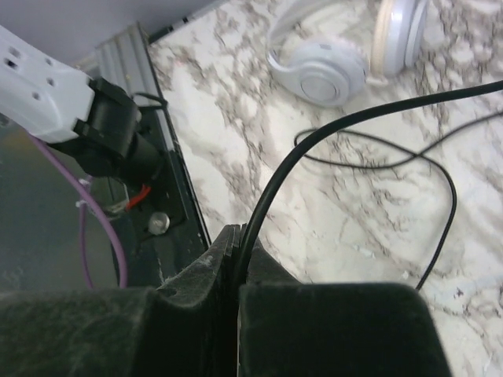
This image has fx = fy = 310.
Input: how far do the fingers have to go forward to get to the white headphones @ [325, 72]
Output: about 220 millimetres
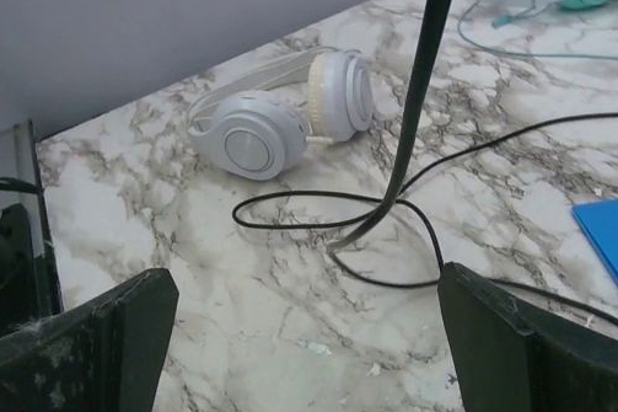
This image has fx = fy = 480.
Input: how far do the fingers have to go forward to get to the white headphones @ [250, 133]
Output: about 234 millimetres
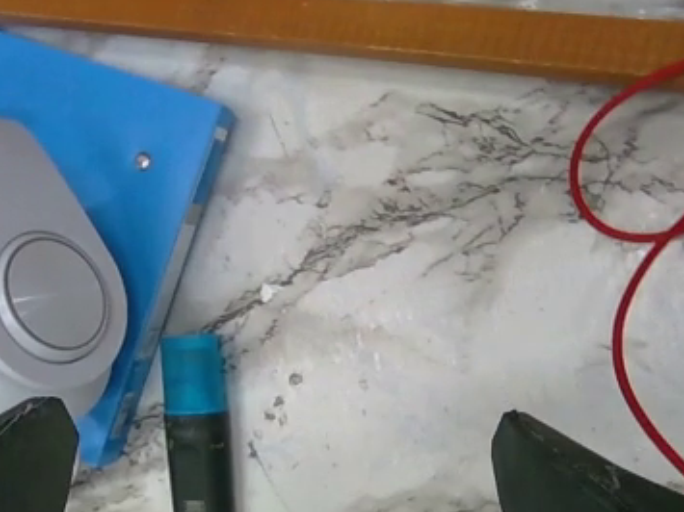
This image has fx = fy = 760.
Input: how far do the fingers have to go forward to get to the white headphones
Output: about 95 millimetres
